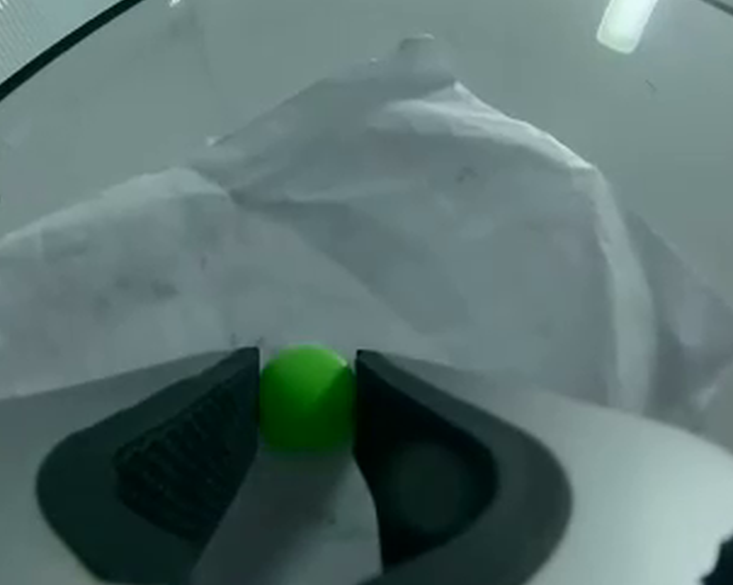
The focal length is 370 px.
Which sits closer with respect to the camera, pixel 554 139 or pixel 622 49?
pixel 554 139

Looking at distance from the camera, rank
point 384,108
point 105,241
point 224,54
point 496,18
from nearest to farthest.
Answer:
point 105,241, point 384,108, point 224,54, point 496,18

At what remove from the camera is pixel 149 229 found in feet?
0.424

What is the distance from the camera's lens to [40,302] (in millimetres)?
113

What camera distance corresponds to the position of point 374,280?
12.8cm

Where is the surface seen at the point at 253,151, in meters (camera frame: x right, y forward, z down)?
(-0.049, 0.147, -0.060)

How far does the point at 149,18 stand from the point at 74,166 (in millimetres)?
164

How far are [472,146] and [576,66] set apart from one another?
118 mm

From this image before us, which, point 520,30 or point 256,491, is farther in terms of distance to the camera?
point 520,30

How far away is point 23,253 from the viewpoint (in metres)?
0.116

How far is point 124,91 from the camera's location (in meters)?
0.166

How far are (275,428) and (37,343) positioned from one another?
94mm

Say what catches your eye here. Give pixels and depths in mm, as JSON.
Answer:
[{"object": "green magnet", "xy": [304, 399], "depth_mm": 115}]

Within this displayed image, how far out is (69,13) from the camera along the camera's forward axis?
835mm

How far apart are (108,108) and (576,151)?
0.834ft

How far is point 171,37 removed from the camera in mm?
187

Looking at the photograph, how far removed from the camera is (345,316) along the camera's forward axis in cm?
12.3

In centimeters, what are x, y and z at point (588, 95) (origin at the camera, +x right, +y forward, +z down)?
(12.8, 17.1, -9.8)
